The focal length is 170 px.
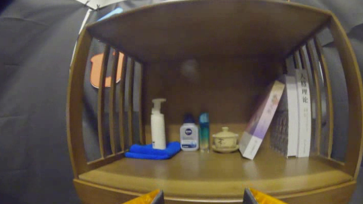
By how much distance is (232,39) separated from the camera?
406 millimetres

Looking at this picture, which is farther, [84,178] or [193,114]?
[193,114]

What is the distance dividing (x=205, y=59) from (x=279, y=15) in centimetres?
34.8

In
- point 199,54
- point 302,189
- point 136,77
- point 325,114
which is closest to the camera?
point 302,189

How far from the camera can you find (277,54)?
0.47m

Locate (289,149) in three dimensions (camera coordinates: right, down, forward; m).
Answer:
(0.270, 0.131, 0.337)

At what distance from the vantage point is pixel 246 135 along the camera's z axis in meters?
0.45

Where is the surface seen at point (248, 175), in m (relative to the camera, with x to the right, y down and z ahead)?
(0.124, 0.158, 0.265)

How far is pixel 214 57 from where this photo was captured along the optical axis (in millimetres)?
561

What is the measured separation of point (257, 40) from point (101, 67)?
1.402 feet

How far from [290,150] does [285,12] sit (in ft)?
1.24

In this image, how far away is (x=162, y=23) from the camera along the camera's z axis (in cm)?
33.8

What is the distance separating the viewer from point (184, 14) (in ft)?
0.97

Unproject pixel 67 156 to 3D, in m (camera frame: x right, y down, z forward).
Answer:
(-0.776, 0.363, 0.836)

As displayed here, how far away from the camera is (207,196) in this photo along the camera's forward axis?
0.658 ft

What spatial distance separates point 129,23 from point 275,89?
0.40 meters

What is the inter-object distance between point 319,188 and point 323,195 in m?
0.02

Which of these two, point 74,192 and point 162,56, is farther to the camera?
point 74,192

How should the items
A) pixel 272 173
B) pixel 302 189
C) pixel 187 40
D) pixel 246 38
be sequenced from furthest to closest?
pixel 187 40 > pixel 246 38 > pixel 272 173 > pixel 302 189

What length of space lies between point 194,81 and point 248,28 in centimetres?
29.6

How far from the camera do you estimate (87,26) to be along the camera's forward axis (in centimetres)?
30.2

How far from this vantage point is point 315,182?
6.72 inches

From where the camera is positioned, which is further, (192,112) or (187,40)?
(192,112)
